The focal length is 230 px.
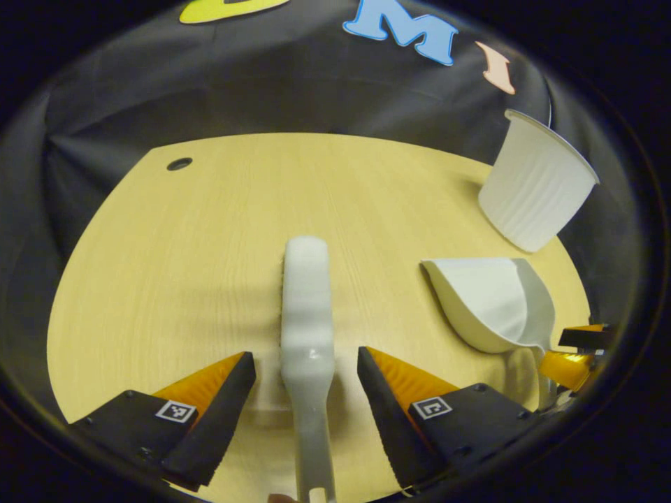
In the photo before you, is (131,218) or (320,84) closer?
(131,218)

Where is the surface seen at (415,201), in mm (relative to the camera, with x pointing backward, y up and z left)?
(-347, 93, -135)

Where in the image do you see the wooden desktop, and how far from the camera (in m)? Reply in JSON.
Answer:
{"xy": [191, 279], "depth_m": 0.201}

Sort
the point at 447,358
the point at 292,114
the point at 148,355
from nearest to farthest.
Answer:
the point at 148,355, the point at 447,358, the point at 292,114

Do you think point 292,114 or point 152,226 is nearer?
point 152,226

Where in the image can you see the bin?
(535, 185)

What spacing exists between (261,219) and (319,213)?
77mm

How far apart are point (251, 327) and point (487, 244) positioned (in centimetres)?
37.4

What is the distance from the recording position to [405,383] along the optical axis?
8.8 centimetres

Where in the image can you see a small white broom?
(307,327)

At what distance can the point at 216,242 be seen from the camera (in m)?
0.24

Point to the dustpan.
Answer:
(488, 300)

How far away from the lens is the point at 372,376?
0.10 meters

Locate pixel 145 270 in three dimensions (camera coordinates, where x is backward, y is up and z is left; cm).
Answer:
(-19.3, -2.5, 22.3)

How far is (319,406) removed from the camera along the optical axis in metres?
0.11

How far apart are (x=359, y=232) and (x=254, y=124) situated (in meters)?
0.36

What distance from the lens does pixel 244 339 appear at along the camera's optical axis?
17.6 cm

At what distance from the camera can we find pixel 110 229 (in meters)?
0.21

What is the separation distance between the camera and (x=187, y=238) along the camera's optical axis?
23.2 cm

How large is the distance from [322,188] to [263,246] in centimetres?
14.6

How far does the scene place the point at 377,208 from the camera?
0.32m
